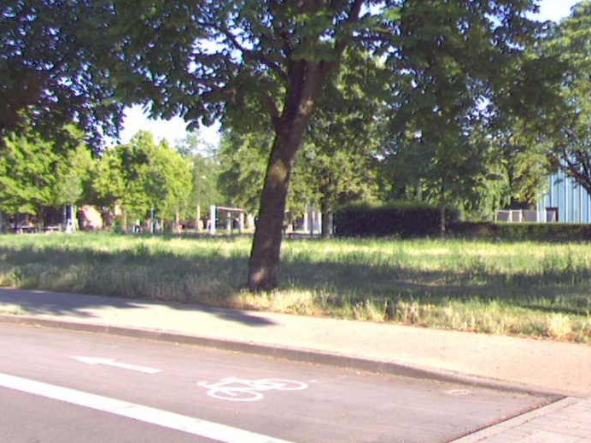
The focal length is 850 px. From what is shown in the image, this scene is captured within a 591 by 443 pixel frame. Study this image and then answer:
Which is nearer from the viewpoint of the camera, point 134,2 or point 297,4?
point 297,4

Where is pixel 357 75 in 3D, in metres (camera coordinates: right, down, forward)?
(1.12, -2.53, 15.07)

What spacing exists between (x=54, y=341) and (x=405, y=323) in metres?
4.05

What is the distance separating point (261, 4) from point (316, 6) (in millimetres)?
921

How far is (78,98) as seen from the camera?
21.1m

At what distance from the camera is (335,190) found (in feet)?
143

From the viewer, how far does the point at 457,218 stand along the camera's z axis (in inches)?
1893

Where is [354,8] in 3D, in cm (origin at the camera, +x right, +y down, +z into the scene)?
(90, -309, 1259)

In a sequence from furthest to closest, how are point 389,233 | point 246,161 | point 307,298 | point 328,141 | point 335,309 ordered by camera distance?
point 389,233 > point 246,161 > point 328,141 > point 307,298 > point 335,309

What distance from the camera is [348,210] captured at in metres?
54.1

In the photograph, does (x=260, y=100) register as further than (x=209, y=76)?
Yes

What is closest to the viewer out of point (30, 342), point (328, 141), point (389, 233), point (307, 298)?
point (30, 342)

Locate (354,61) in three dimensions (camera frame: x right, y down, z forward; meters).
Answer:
(1.03, -2.63, 14.31)

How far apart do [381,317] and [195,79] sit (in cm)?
483

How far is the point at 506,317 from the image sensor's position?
9539 mm

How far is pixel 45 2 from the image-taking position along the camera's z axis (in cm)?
1981

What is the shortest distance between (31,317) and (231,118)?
4.31 meters

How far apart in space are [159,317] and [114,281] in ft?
13.3

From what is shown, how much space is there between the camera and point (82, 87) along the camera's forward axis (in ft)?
65.5

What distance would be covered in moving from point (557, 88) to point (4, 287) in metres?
11.3

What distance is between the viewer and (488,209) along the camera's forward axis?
5004 centimetres

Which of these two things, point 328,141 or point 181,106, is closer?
point 181,106

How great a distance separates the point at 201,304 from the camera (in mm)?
12892
